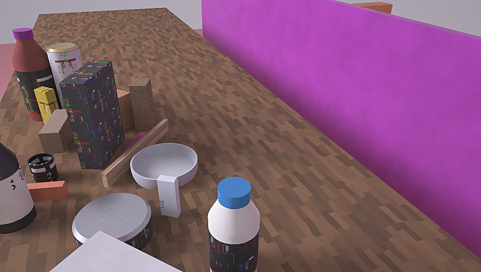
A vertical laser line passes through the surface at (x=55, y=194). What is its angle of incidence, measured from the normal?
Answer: 90 deg
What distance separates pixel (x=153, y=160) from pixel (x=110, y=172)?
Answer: 7 centimetres
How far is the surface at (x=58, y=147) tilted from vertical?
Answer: 0 deg
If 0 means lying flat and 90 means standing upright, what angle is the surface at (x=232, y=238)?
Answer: 90 deg
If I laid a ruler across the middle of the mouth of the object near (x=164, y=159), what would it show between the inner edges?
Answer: 9 centimetres
